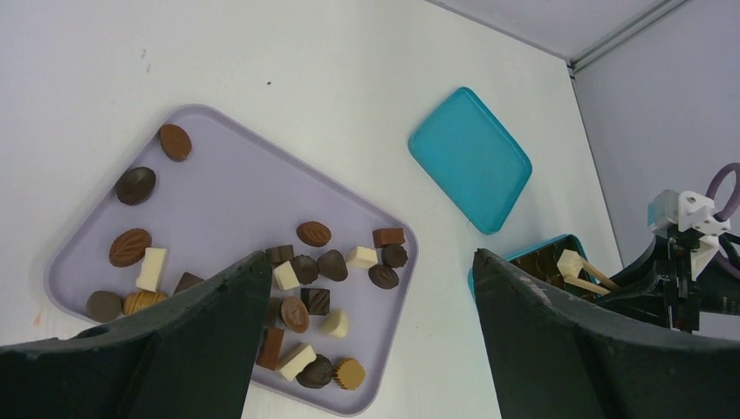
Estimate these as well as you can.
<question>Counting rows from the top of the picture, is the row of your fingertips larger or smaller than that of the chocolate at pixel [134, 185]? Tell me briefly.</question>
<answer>The row number is larger for the fingertips.</answer>
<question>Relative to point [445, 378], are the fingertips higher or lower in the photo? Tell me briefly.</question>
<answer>In the photo, the fingertips appear higher than point [445, 378].</answer>
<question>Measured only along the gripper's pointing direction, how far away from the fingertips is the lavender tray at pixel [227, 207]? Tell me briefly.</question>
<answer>6.2 inches or so.</answer>
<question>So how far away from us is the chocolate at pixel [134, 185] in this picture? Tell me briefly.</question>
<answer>It's roughly 12.5 inches from the lens.</answer>
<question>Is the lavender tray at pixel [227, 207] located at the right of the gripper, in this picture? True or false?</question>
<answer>false</answer>
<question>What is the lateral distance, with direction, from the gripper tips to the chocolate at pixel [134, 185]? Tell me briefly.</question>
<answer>Probably 7.9 inches to the left.</answer>
